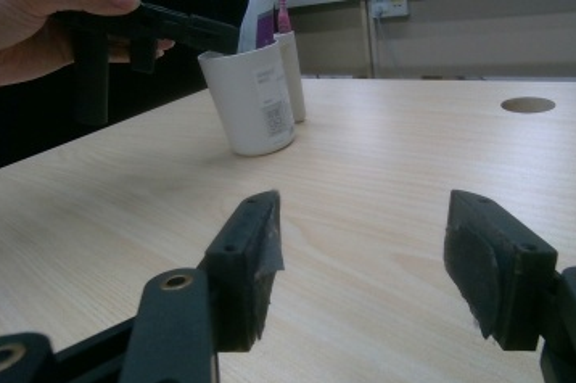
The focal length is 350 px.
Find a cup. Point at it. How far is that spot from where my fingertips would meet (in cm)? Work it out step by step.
Where the fingertips would meet: at (360, 213), depth ≈ 11.2 cm
Cup: at (243, 76), depth ≈ 30.4 cm
Ahead = object depth - fingertip depth = 30.4 - 11.2 = 19.2 cm
Right of the fingertips ≈ -8.6 cm
Down from the fingertips ≈ -10.8 cm
Distance = √(ahead² + right² + down²) = √(19.2² + (-8.6)² + (-10.8)²) = 23.6 cm
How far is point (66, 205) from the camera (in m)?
0.323
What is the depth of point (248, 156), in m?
0.354
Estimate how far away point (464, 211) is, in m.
0.092
